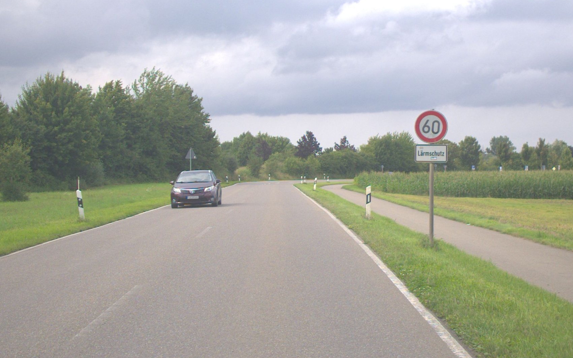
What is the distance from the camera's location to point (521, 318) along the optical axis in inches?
445

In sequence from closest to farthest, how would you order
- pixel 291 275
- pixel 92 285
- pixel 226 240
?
pixel 92 285, pixel 291 275, pixel 226 240

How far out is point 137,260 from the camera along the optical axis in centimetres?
1822

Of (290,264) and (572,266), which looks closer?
(290,264)

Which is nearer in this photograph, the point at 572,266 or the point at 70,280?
the point at 70,280

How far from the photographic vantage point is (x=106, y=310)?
38.9 ft

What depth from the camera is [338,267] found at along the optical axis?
16.7 m

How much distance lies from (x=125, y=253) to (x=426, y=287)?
7616 mm

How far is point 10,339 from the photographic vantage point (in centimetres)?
995

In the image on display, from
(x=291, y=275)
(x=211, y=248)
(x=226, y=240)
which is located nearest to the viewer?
(x=291, y=275)

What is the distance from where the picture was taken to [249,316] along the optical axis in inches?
443

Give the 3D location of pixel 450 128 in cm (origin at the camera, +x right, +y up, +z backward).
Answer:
(296, 90, -2084)

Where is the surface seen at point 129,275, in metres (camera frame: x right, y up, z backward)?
(-2.10, -1.29, -15.53)

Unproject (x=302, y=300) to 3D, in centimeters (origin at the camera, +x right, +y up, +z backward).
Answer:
(18, -132, -1263)

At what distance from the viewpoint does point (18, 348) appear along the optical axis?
955cm

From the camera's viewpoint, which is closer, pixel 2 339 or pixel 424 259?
pixel 2 339

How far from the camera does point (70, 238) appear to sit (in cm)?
2471

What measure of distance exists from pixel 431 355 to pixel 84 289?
5.97 meters

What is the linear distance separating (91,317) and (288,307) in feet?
6.80

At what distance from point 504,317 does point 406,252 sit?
7565 millimetres

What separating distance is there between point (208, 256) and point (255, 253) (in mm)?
960

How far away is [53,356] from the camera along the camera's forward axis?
9.05m

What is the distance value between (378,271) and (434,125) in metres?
5.42
